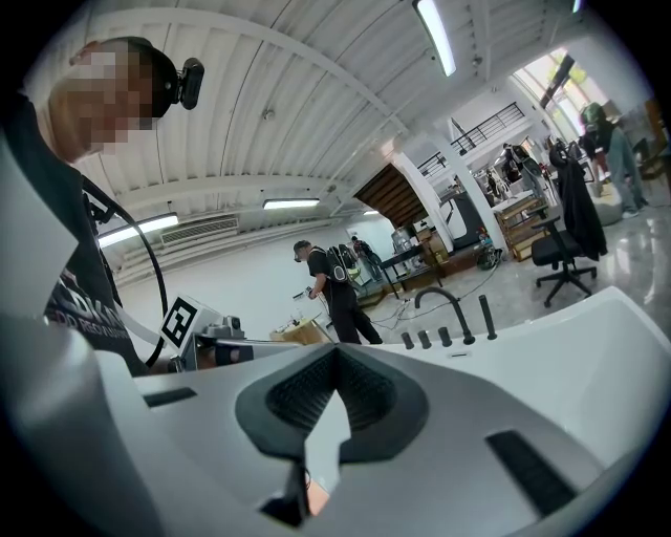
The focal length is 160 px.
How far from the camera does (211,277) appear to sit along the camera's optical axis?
8.034ft

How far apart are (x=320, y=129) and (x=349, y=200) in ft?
7.92

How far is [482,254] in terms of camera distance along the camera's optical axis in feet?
6.39

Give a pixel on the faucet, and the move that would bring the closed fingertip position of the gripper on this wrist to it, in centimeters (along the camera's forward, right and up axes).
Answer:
(462, 319), offset (40.0, 50.4, -16.4)

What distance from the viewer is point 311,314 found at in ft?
11.14

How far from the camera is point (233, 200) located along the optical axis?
6.914 feet

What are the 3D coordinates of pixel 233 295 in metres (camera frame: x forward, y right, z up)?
(2.594, -1.873, -0.574)

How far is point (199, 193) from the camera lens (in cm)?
139.1

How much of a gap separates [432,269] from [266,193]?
3.19 m

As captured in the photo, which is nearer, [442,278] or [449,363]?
[449,363]

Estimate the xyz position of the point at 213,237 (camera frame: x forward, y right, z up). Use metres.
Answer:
(2.171, -1.962, 0.422)

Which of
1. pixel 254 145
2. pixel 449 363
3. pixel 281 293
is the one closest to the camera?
pixel 449 363

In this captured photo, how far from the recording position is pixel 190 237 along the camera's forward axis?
1835 mm

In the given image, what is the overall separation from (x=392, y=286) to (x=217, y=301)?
3.25m

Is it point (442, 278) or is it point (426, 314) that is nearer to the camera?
point (426, 314)

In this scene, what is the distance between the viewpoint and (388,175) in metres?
3.43

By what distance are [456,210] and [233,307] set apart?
178.64 inches

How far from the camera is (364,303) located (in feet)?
12.02
